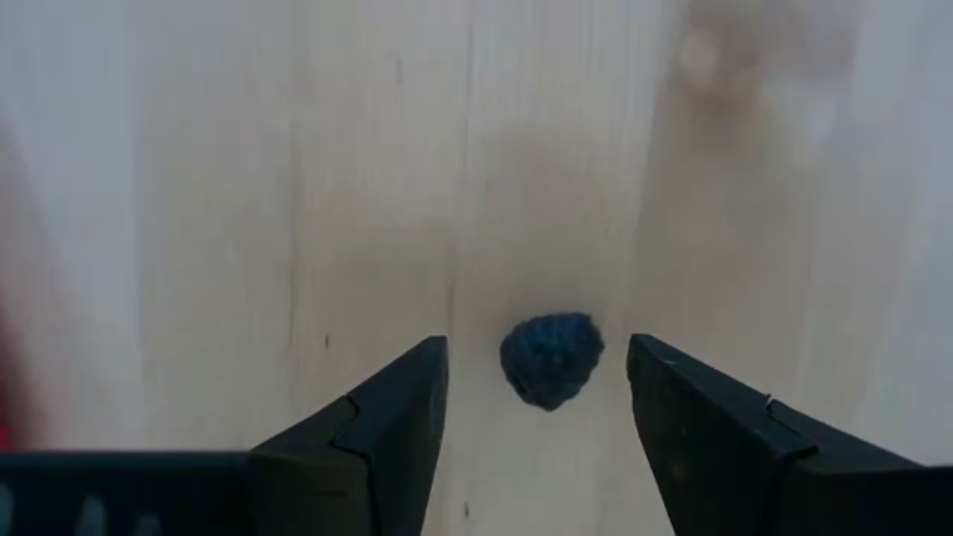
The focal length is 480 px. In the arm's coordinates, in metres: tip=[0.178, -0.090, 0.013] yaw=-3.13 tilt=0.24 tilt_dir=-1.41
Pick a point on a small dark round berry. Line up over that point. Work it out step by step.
Small dark round berry: pixel (551, 358)
Spot straight below the gripper: (525, 356)
Offset right in the image ≈ 0.006 m
Offset up in the image ≈ 0.001 m
Image right, in the arm's axes = (cos(yaw), sin(yaw)) = (cos(-3.13), sin(-3.13)) = (-1.000, -0.012)
Image up, in the arm's axes = (-sin(yaw), cos(yaw)) = (0.012, -1.000)
Move = offset right × image right + offset up × image up = 0.006 × (-1.000, -0.012) + 0.001 × (0.012, -1.000) = (-0.006, -0.001) m
Goal = tip + move = (0.178, -0.090) + (-0.006, -0.001) = (0.172, -0.091) m
Length of the move = √((-0.006)² + (-0.001)²) = 0.006 m
Lined up before the move (within 0.02 m)? 0.006 < 0.02, so yes
